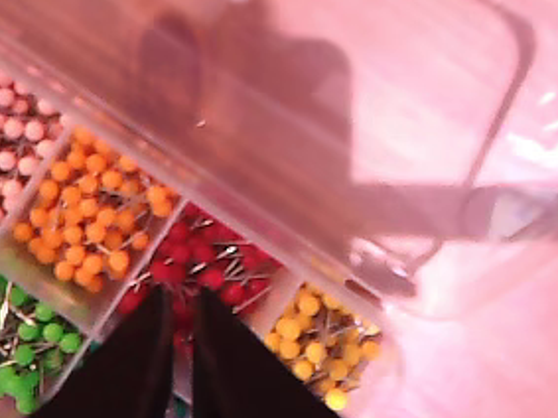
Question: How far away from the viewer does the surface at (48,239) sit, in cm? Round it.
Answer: about 17 centimetres

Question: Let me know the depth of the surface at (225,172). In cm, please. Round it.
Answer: about 17 centimetres

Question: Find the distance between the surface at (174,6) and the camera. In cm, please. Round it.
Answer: about 17 centimetres

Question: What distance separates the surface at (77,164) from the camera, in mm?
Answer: about 166 millimetres

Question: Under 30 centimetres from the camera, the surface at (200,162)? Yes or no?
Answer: yes

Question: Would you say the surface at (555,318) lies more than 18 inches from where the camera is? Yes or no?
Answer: no

